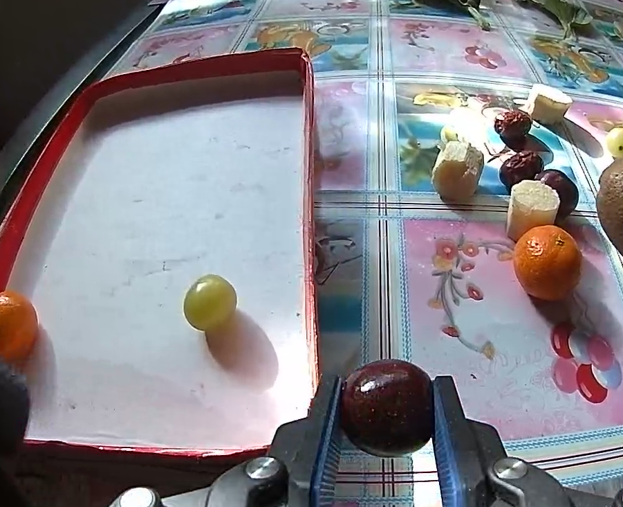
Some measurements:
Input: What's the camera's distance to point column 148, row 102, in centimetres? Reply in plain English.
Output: Point column 148, row 102 has a depth from the camera of 33.0 cm.
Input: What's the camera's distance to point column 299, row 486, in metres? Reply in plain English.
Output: The distance from the camera to point column 299, row 486 is 0.076 m.
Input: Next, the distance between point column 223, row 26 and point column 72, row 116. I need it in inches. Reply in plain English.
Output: A straight line from point column 223, row 26 to point column 72, row 116 would be 8.5 in long.
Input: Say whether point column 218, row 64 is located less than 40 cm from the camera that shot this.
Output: yes
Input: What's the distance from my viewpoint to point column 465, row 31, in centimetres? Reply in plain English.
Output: The z-distance from the camera to point column 465, row 31 is 39.0 cm.
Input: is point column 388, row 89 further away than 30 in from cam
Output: no
